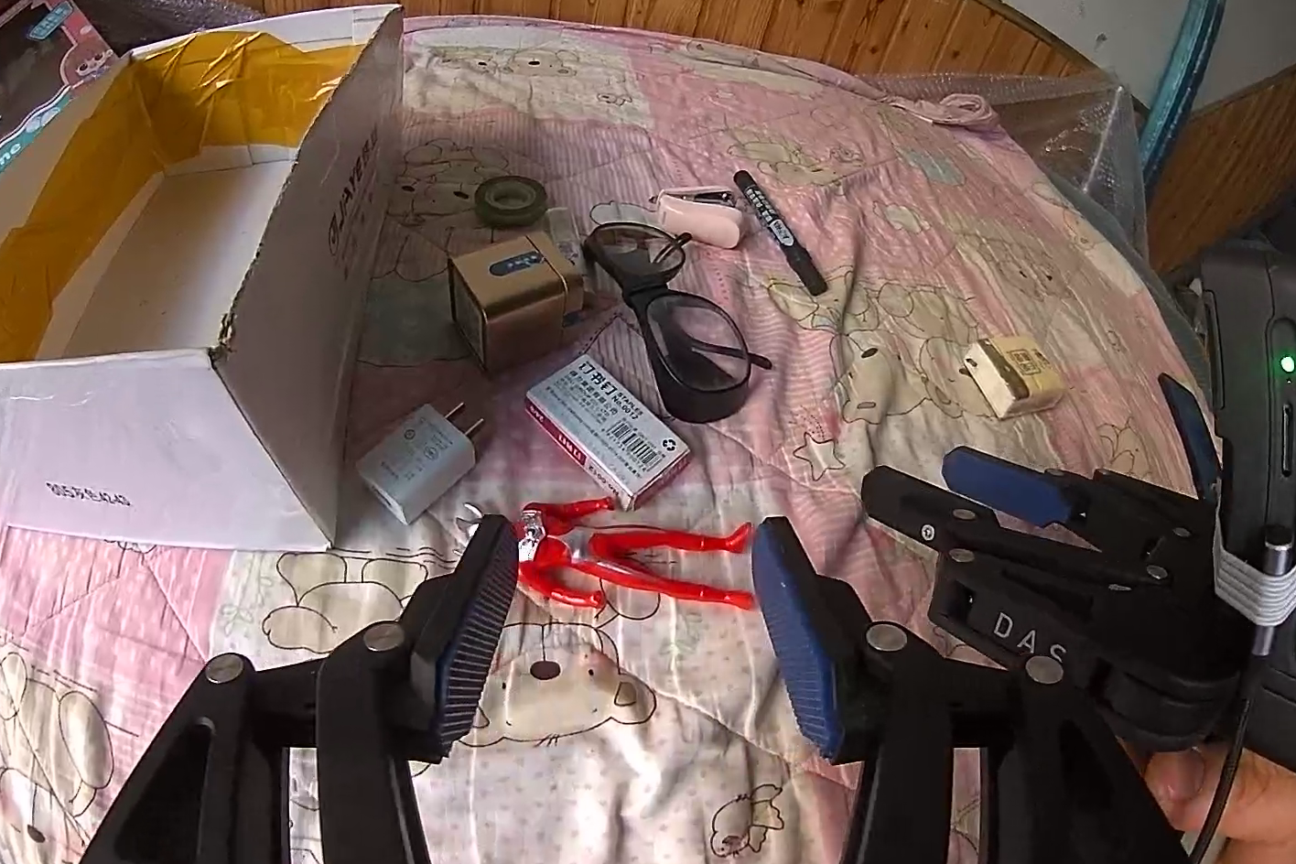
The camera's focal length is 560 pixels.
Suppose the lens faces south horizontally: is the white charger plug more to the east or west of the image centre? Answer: east
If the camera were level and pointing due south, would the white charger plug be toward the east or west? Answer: east
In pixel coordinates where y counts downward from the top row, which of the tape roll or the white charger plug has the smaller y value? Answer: the tape roll
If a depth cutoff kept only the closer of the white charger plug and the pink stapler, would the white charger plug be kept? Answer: yes
